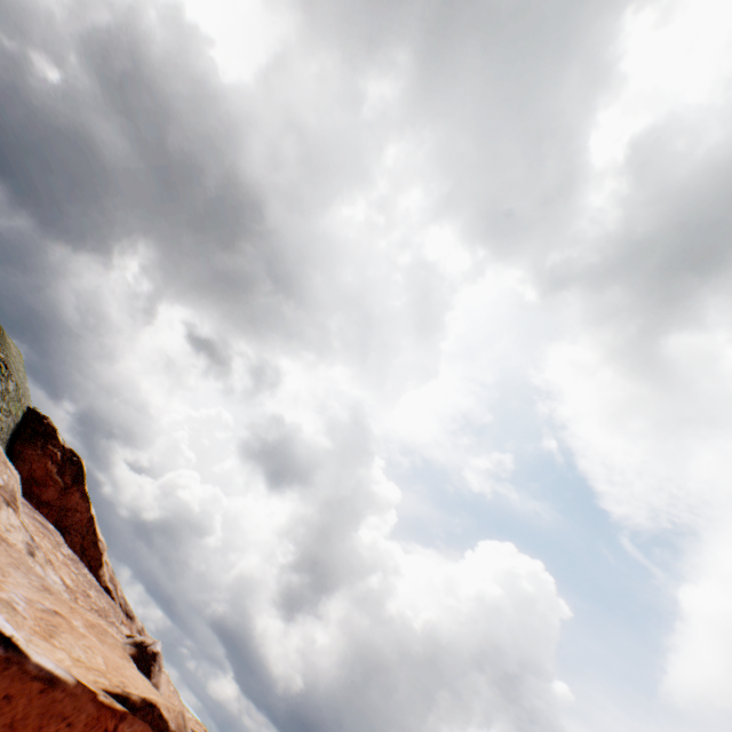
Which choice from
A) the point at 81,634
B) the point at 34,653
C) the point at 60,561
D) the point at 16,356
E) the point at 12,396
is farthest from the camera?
the point at 16,356

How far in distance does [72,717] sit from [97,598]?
97.1 ft

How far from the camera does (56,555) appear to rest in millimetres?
30547

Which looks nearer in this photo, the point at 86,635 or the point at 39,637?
the point at 39,637

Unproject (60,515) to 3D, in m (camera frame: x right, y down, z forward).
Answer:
(-36.83, 17.97, 44.06)

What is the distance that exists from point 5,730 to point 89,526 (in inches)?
1931

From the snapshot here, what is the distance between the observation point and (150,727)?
10359 millimetres

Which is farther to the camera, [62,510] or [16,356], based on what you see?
[16,356]

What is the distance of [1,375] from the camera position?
42.2 metres

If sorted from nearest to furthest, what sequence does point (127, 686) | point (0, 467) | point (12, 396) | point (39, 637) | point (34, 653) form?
1. point (34, 653)
2. point (39, 637)
3. point (127, 686)
4. point (0, 467)
5. point (12, 396)

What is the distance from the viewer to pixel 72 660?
32.7 ft

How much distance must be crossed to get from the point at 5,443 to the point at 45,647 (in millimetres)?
46703

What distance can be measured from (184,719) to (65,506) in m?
45.6

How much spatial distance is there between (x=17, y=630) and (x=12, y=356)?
5586 centimetres

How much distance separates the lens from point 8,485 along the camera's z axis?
1791cm

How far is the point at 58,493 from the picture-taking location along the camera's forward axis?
45188mm

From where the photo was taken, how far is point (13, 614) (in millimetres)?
9906

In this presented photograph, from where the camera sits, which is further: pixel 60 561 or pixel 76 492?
pixel 76 492

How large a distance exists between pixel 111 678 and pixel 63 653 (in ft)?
5.27

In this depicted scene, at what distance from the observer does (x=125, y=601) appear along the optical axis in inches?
2028

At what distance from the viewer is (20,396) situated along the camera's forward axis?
152 ft

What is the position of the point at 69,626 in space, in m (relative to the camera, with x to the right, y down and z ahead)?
(-9.54, 8.36, 11.77)

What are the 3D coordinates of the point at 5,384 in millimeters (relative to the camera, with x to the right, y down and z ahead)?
(-42026, 2198, 42625)
